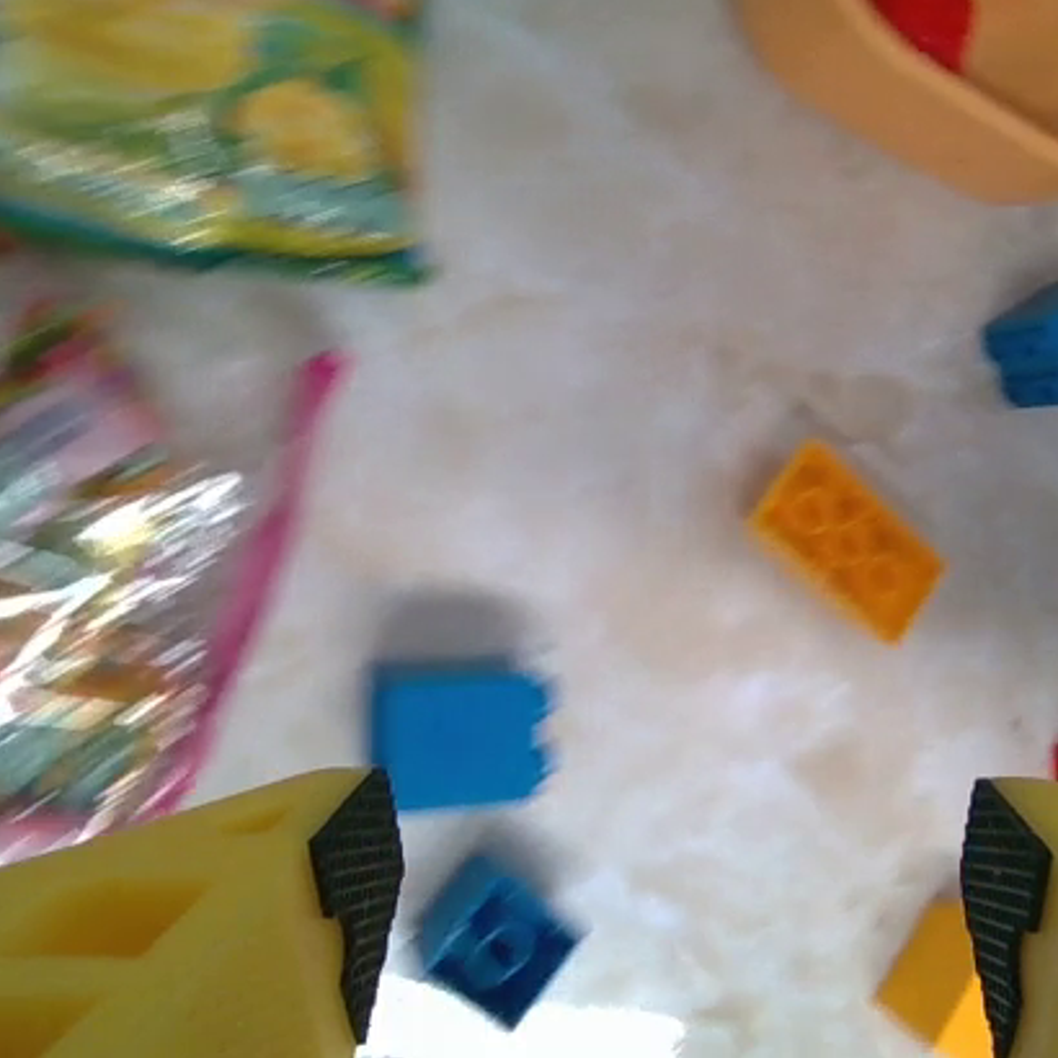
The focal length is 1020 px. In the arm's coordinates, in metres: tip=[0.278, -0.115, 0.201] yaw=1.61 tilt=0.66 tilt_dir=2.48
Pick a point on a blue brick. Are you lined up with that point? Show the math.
Blue brick: at (494, 935)
Where the gripper would land if it went straight down: (354, 604)
Gap right in the picture ≈ 0.032 m
Gap up in the picture ≈ -0.083 m
Picture right, in the arm's axes = (cos(yaw), sin(yaw)) = (cos(1.61), sin(1.61)) = (-0.039, 0.999)
Picture up, in the arm's axes = (-sin(yaw), cos(yaw)) = (-0.999, -0.039)
Move = gap right × picture right + gap up × picture up = 0.032 × (-0.039, 0.999) + (-0.083) × (-0.999, -0.039) = (0.082, 0.035) m
New position = tip + move = (0.278, -0.115) + (0.082, 0.035) = (0.360, -0.080) m
Length of the move = √(0.082² + 0.035²) = 0.089 m
Lined up (within 0.02 m)? 0.089 ≥ 0.02, so no
